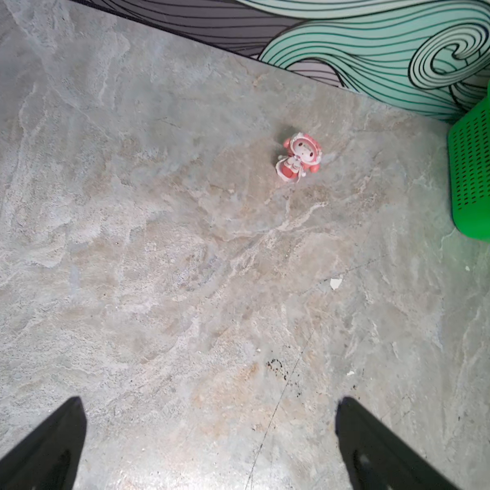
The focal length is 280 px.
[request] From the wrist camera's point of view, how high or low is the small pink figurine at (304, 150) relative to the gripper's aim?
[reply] up: 0.036 m
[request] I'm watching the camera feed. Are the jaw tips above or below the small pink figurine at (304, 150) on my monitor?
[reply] below
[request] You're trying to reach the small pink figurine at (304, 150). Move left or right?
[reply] right
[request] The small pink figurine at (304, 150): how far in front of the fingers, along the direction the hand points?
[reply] 0.329 m
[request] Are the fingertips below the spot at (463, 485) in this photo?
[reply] no
